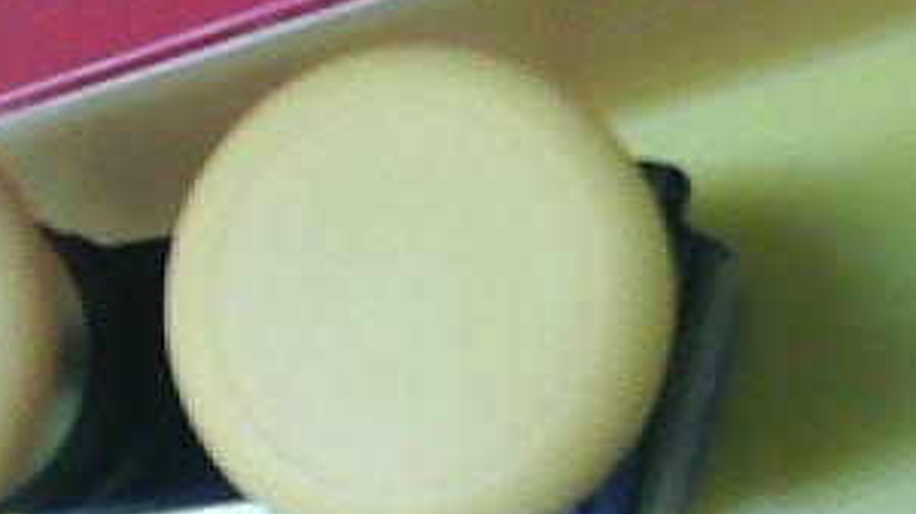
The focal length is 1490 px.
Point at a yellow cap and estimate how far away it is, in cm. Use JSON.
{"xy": [421, 281], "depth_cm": 11.0}
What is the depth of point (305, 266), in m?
0.11
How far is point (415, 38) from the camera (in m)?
0.17
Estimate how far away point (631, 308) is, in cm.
10.8
